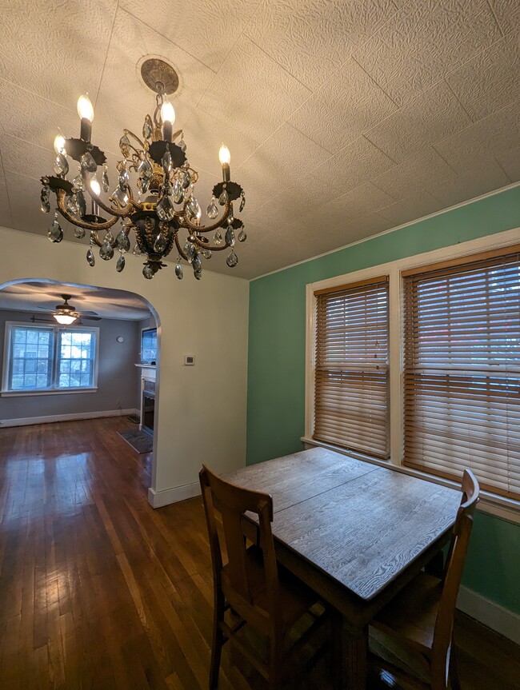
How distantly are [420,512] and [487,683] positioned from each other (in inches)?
33.4

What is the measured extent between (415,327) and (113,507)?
3.35 m

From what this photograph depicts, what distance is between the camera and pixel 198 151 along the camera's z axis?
138 centimetres

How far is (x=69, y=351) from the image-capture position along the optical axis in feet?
21.7

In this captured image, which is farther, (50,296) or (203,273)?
(50,296)

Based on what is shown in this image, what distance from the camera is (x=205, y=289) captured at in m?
3.22

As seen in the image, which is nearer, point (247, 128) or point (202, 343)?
point (247, 128)

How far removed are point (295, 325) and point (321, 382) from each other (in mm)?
668

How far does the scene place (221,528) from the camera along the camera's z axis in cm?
256

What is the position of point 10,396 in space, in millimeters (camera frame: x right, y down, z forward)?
(-5340, 1114, 5832)

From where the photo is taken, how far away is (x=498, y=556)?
62.4 inches

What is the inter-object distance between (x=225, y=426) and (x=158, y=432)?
2.67 ft

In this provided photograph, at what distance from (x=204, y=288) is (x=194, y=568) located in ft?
8.61

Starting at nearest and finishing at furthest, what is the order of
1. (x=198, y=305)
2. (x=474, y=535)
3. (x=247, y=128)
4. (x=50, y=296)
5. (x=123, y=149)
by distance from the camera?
(x=123, y=149) → (x=247, y=128) → (x=474, y=535) → (x=198, y=305) → (x=50, y=296)

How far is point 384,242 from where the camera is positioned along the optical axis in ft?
7.22

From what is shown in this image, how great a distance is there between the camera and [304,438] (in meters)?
2.65

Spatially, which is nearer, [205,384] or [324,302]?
[324,302]

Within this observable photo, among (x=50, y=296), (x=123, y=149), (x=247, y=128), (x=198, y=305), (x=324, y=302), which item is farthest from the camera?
(x=50, y=296)

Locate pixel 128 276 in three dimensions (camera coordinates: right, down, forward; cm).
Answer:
(-130, -68, 268)

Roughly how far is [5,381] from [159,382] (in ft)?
17.4

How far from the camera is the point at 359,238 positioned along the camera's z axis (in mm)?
2342

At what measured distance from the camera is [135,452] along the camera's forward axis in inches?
179

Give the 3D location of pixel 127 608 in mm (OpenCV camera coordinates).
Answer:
(-817, 1629, 1680)
